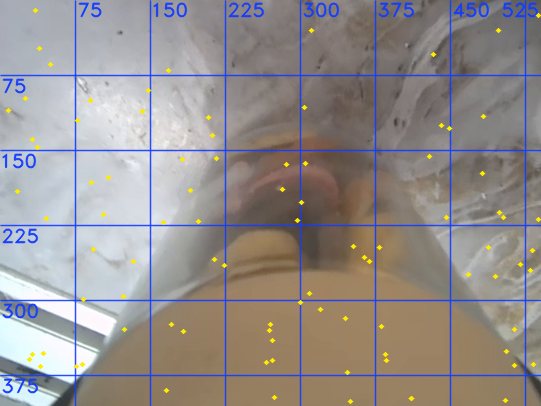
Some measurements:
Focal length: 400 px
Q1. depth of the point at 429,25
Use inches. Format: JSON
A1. {"result_in": 5.0}

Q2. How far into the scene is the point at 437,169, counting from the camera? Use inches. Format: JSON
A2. {"result_in": 5.8}

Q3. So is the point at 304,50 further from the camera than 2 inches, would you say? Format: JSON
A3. {"result": true}

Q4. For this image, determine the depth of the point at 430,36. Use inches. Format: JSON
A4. {"result_in": 5.0}

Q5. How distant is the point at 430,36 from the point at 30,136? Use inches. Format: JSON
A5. {"result_in": 5.8}

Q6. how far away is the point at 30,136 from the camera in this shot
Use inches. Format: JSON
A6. {"result_in": 5.9}

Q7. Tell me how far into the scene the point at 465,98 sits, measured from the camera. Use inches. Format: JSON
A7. {"result_in": 5.3}

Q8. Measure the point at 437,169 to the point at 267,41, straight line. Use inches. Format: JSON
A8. {"result_in": 3.1}

